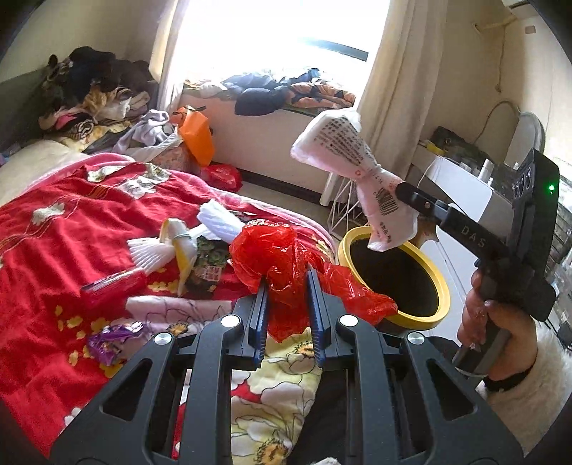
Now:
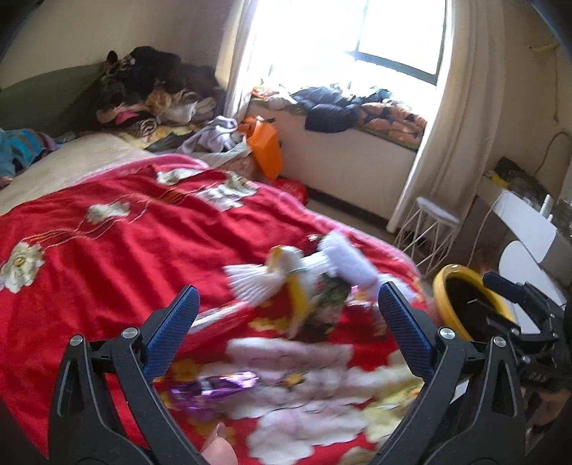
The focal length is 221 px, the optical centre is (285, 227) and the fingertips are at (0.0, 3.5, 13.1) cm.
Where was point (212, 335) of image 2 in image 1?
[112, 293]
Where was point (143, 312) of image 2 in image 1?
[70, 285]
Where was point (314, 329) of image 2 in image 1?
[197, 287]
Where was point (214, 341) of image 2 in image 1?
[115, 300]
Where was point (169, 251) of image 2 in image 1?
[92, 237]
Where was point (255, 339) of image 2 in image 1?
[147, 297]
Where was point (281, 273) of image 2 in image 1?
[170, 242]
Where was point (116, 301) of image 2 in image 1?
[53, 280]
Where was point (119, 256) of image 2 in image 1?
[55, 246]
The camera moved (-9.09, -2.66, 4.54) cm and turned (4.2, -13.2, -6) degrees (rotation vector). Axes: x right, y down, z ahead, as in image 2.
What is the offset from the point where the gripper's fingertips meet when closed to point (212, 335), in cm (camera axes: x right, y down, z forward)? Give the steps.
Match in image 1: (112, 293)
Lens distortion: large, but it has little effect on this depth
With the camera's turn undone = (112, 293) rotated by (-4.2, 13.2, 6) degrees = (174, 287)
Parallax in y = 287 - 335 = -48 px
Pixels from centre = 287 - 227 = 60 px
Depth = (focal length × move down - pixels from centre × move ahead) / parallax = (221 × (-2.66) - 60 × 4.54) / (-48) = (-587.86 - 272.4) / (-48) = -860.26 / (-48) = 17.9 cm
Right of the camera ≈ -6.7 cm
Down from the camera ≈ 10.0 cm
From the fingertips = (right, down, depth) - fingertips = (-6.7, 10.0, 17.9) - (0.0, 3.5, 13.1) = (-6.7, 6.5, 4.8) cm
Would the fingertips close on that exact spot? no
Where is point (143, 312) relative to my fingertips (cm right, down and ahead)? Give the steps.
Match in image 1: (70, 285)
Lens distortion: too large to triangulate
Estimated depth ≈ 18.0 cm
Right of the camera ≈ -14.6 cm
Down from the camera ≈ 8.7 cm
From the fingertips = (right, down, depth) - fingertips = (-14.6, 8.7, 18.0) - (0.0, 3.5, 13.1) = (-14.6, 5.2, 4.9) cm
Would the fingertips close on that exact spot? no
